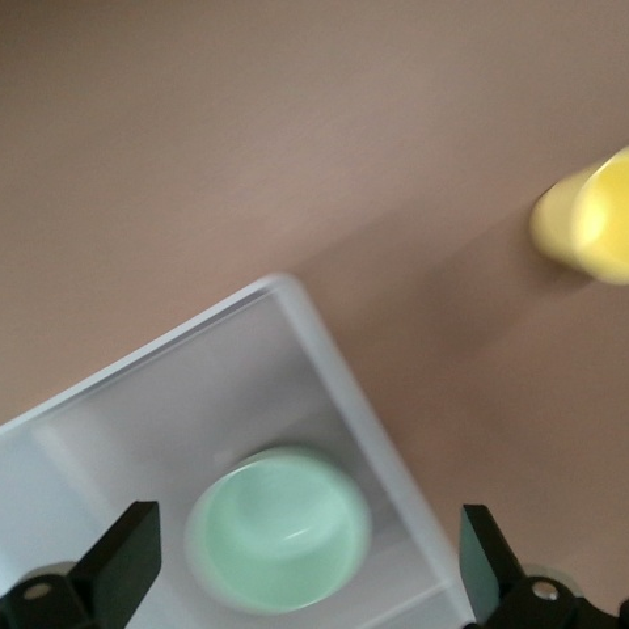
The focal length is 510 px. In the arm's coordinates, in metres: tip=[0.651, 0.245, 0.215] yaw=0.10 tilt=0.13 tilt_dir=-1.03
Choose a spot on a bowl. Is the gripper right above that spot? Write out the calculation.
Bowl: pixel (278, 528)
Going straight down, the gripper lands at: (314, 343)
Error right in the image ≈ -0.035 m
Error up in the image ≈ -0.155 m
Image right, in the arm's axes = (cos(yaw), sin(yaw)) = (cos(0.10), sin(0.10)) = (0.995, 0.100)
Image up, in the arm's axes = (-sin(yaw), cos(yaw)) = (-0.100, 0.995)
Move = error right × image right + error up × image up = -0.035 × (0.995, 0.100) + (-0.155) × (-0.100, 0.995) = (-0.019, -0.158) m
New position = tip + move = (0.651, 0.245) + (-0.019, -0.158) = (0.632, 0.087) m
Length of the move = √((-0.019)² + (-0.158)²) = 0.159 m
Lined up (within 0.02 m)? 0.159 ≥ 0.02, so no
